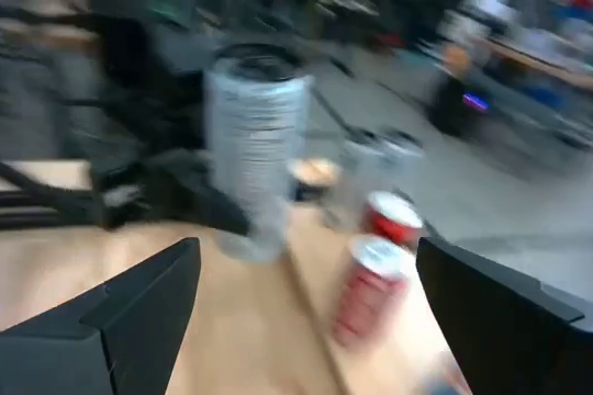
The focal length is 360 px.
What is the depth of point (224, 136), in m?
0.215
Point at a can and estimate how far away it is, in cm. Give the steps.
Location: (381, 269)
Endpoints: (342, 287), (397, 298)
Size in the image = sqrt((397 - 342)^2 + (298 - 287)^2) = 56 px
True size: about 5.5 cm
Distance from the camera = focal length * true size / size in the image = 360 * 5.5 / 56 = 35.4 cm
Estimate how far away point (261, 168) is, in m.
0.222
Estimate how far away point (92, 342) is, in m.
0.056
